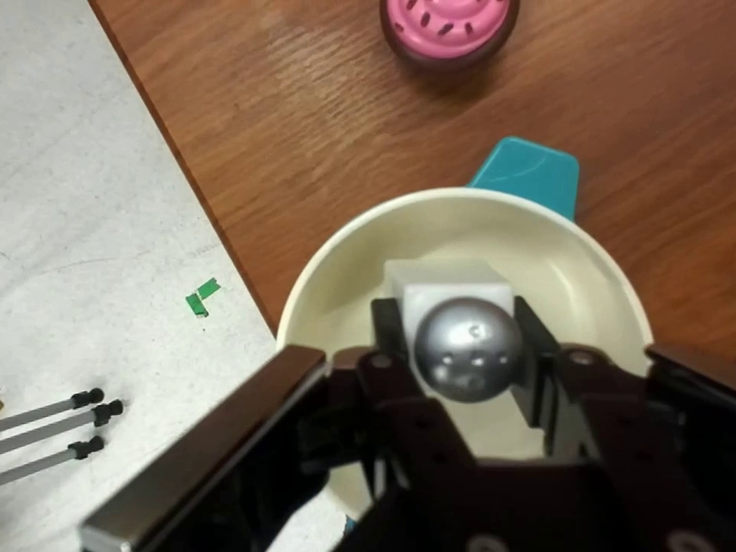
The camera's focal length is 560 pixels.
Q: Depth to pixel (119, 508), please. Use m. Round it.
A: ~0.08 meters
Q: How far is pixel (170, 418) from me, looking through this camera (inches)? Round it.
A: ~40 inches
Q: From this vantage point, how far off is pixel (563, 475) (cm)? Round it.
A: ~9 centimeters
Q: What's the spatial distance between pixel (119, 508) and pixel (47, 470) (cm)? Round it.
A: ~117 centimeters
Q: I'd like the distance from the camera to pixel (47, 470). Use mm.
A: ~1045 millimeters
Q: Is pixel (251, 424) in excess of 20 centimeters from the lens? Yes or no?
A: no
